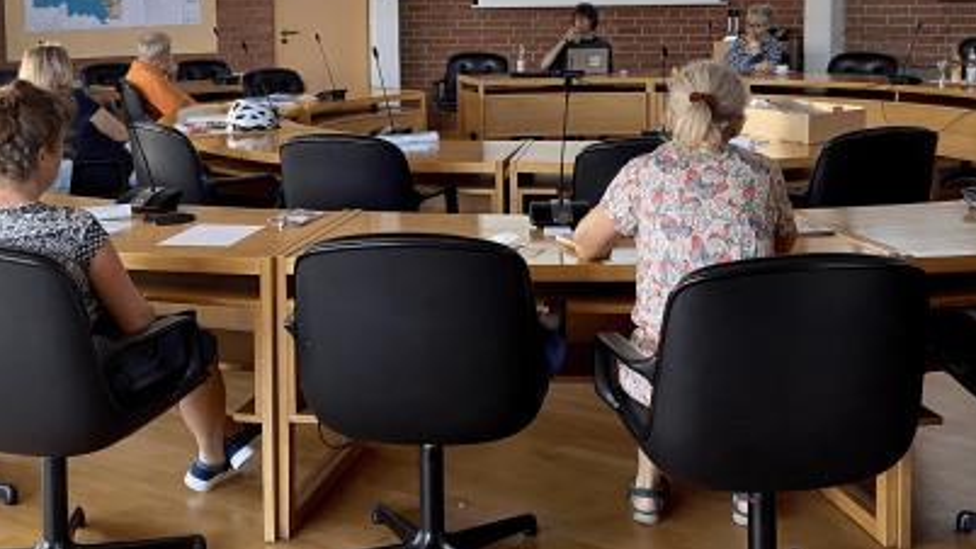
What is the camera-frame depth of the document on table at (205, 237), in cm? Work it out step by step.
Opposite edges: (160, 244), (262, 227)
Real size across the view ≈ 27.9 cm
Size in the image = √((262 − 160)² + (244 − 227)²) = 103 px
Focal length ≈ 1170 px
Distance from the camera = focal length × real size / size in the image = 1170 × 27.9 / 103 = 316.9 cm
